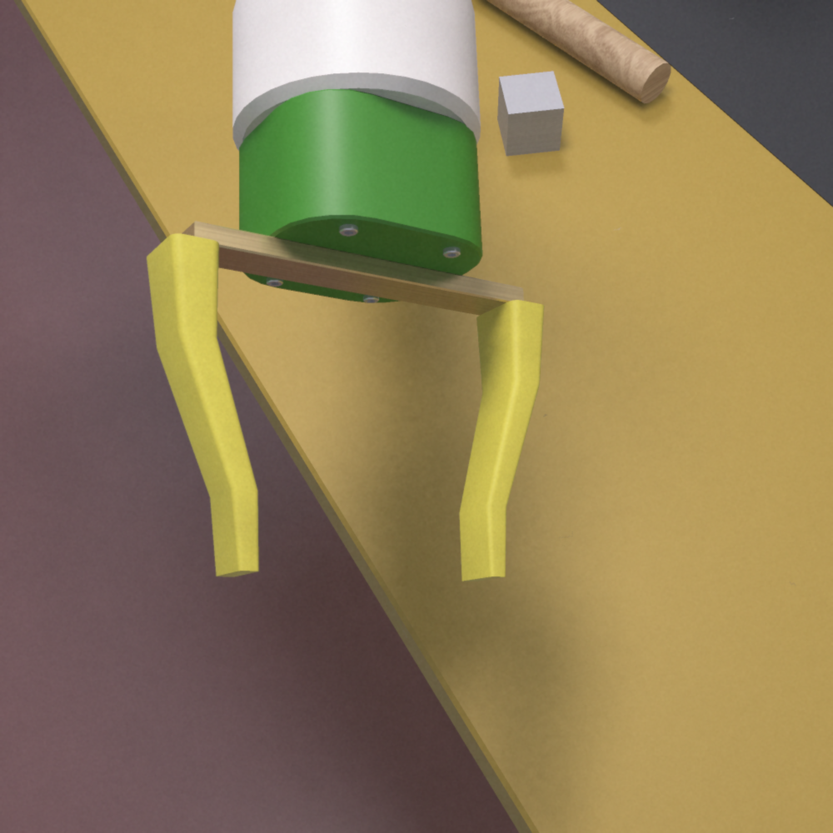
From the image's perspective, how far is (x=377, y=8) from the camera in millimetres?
305

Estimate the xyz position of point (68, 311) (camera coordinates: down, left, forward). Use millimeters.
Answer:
(-154, 513, 1635)

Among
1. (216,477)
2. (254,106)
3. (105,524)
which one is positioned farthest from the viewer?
(105,524)

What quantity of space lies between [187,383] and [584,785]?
0.239 meters

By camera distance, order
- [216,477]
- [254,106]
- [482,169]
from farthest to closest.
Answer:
[482,169]
[254,106]
[216,477]

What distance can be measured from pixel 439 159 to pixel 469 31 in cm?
4.6

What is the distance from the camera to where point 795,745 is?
16.95 inches

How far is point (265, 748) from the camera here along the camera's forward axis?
1272 millimetres

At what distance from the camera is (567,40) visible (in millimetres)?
640

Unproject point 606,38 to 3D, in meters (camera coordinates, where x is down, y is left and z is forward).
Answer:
(-0.213, -0.108, 0.626)

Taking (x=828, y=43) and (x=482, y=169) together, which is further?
(x=828, y=43)

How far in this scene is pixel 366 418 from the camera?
51.9cm

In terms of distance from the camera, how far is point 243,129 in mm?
323

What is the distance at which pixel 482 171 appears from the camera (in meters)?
0.606

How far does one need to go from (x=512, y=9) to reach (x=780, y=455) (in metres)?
0.323

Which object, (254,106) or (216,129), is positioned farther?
(216,129)

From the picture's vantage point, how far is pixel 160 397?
1546 millimetres

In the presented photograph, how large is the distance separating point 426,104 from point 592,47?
1.161 ft

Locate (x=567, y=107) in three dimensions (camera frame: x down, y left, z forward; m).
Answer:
(-0.177, -0.086, 0.633)

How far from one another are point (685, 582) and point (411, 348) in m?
0.171

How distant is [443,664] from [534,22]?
15.47 inches

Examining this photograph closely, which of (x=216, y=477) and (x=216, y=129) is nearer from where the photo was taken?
(x=216, y=477)

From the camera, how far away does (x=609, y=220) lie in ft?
1.916
